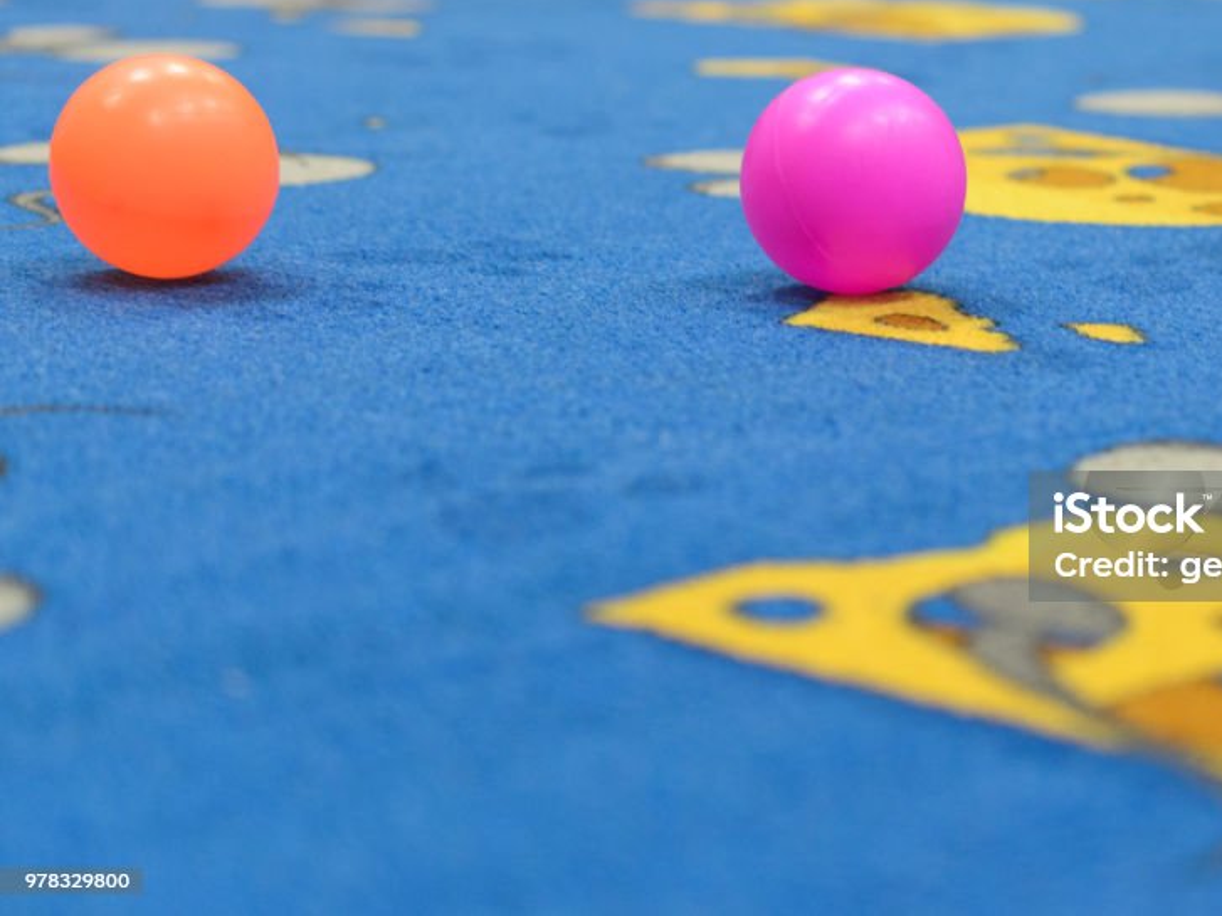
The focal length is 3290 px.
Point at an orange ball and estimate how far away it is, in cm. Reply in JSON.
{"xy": [163, 165], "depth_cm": 100.5}
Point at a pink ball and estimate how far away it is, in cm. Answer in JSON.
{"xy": [853, 182], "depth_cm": 99.8}
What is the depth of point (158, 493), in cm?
83.9
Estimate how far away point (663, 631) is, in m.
0.769
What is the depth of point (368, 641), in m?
0.763
